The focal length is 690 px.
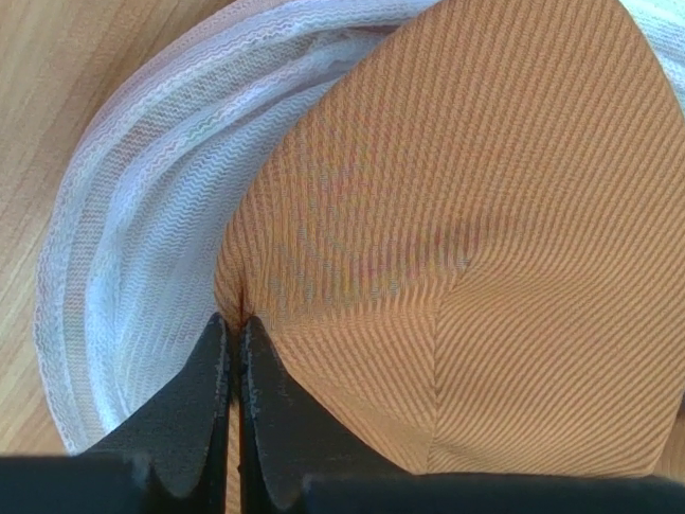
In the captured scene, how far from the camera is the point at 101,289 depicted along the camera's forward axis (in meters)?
0.17

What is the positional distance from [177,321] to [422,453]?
0.242ft

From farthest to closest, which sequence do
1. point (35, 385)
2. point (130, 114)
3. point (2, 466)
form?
point (35, 385)
point (130, 114)
point (2, 466)

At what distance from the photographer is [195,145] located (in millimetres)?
158

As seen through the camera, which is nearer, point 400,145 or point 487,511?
point 487,511

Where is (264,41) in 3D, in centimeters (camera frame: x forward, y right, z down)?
(14.8, -1.7, -4.7)

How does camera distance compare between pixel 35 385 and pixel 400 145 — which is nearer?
pixel 400 145

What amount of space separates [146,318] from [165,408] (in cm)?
9.3

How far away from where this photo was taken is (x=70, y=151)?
0.16 m

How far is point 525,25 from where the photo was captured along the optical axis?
147mm

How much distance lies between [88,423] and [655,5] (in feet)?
0.59

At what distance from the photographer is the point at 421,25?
146 millimetres

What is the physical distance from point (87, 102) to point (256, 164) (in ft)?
0.14

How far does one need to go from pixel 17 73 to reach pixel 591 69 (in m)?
0.13

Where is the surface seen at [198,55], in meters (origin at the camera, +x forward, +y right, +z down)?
(0.145, -0.031, -0.044)

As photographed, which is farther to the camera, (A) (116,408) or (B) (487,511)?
(A) (116,408)

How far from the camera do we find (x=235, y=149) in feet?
0.54

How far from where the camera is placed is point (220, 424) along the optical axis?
3.55 inches

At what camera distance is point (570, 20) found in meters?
0.15

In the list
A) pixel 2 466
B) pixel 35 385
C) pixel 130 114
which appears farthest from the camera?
pixel 35 385

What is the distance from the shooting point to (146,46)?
5.94 inches

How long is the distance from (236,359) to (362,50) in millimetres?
80

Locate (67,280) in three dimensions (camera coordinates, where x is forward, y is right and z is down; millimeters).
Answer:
(163, -68, 6)
